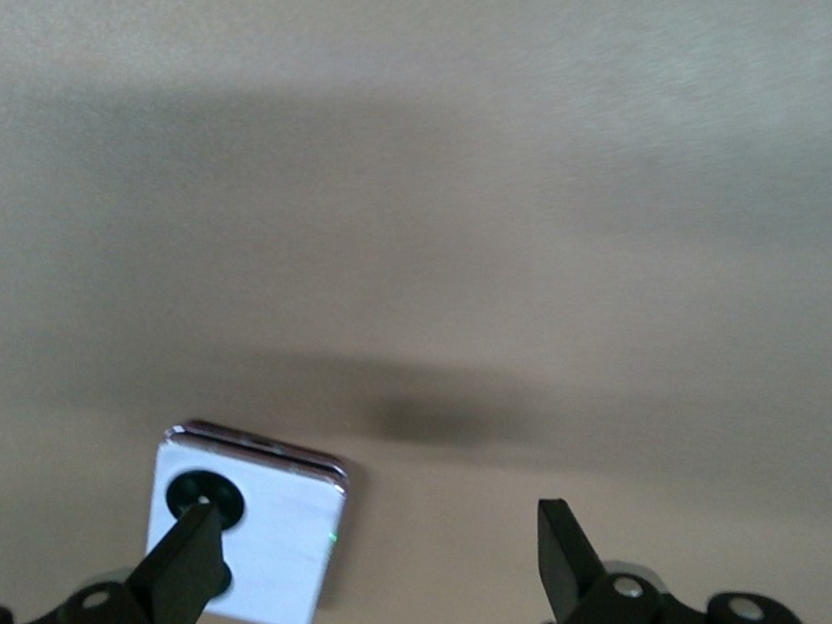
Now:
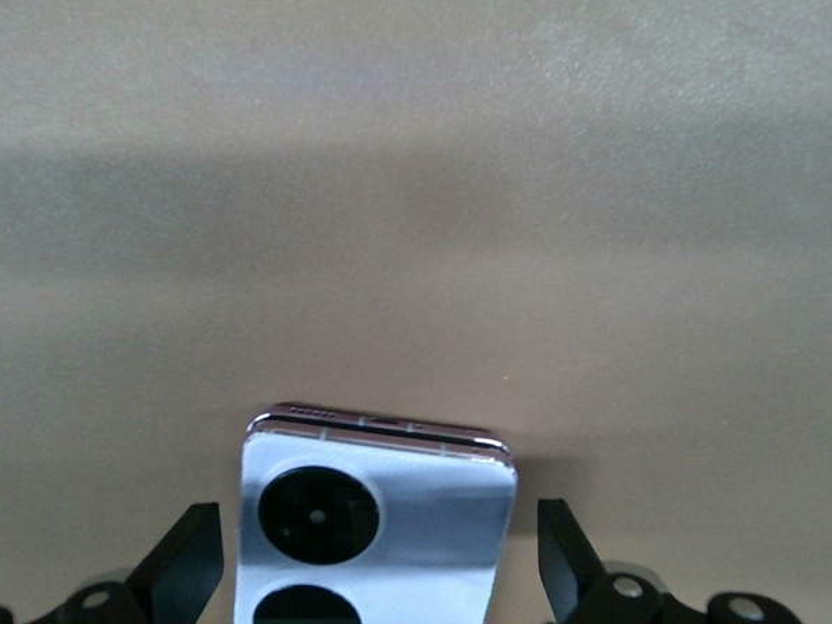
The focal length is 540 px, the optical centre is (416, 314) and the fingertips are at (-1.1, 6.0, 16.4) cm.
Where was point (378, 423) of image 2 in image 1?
[255, 443]
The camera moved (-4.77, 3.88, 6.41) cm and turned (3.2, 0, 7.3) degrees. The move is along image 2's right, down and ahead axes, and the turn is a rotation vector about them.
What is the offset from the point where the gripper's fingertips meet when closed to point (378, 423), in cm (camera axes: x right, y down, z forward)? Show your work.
In image 1: (255, 443)
Lens distortion: small
Without the rotation = (255, 443) rotated by (-3.2, 0, -7.3) degrees = (272, 495)
Parallax in x = 272 - 378 = -106 px
Pixels from centre = 272 - 416 = -144 px
Depth = (focal length * move right - pixels from centre * move ahead) / parallax = (540 * (-4.77) - (-144) * 6.41) / (-106) = (-2575.8 - (-923.04)) / (-106) = -1652.76 / (-106) = 15.6 cm
Right of the camera = (x - centre x) * depth / focal length = (378 - 416) * 15.6 / 540 = -1.1 cm
Down from the camera = (y - centre y) * depth / focal length = (423 - 314) * 15.6 / 540 = 3.1 cm
Offset = (right, down, depth) - fingertips = (-1.1, 3.1, 15.6) - (-1.1, 6.0, 16.4) = (0.0, -2.9, -0.8) cm
Between the fingers? no
